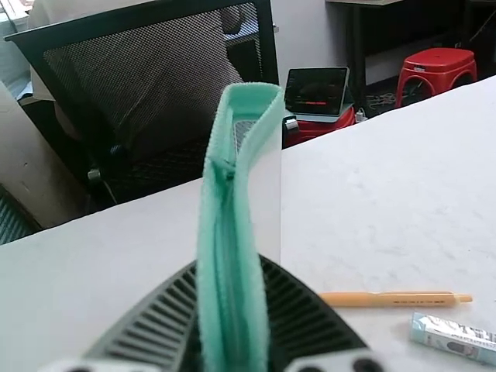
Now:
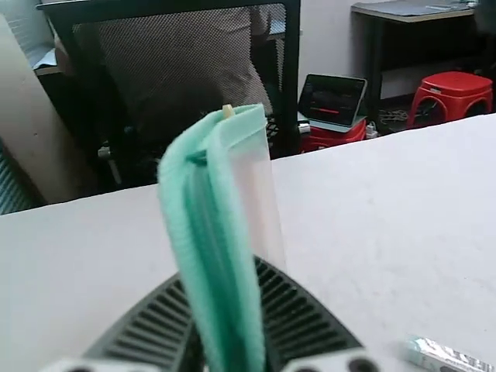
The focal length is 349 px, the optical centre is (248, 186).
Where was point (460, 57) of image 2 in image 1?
[439, 33]
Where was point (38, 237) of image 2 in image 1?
[35, 266]
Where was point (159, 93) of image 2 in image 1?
[141, 107]
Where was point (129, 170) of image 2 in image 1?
[120, 188]
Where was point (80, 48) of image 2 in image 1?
[57, 73]
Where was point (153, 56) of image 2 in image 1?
[131, 72]
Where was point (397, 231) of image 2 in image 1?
[391, 212]
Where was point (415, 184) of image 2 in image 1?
[403, 163]
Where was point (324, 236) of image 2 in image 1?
[319, 227]
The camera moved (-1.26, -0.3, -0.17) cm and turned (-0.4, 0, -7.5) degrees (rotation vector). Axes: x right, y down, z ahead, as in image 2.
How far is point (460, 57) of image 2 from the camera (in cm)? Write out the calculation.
Same point in image 1: (439, 33)
Lens distortion: small
Corrected for the turn = (439, 33) rotated by (0.4, 0, 7.5) degrees = (458, 56)
Disparity in x = 458 - 460 = -2 px, too small to triangulate
Depth by eye: about 222.6 cm
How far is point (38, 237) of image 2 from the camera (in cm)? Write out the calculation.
Same point in image 1: (35, 266)
Lens distortion: small
Corrected for the turn = (35, 266) rotated by (0.4, 0, 7.5) degrees = (27, 235)
Disparity in x = 27 - 38 = -11 px
Pixels from centre = 27 - 248 = -221 px
Depth = (focal length * move right - pixels from centre * move ahead) / disparity = (349 * (-1.26) - (-221) * (-0.17)) / (-11) = (-439.74 - 37.57) / (-11) = -477.31 / (-11) = 43.4 cm
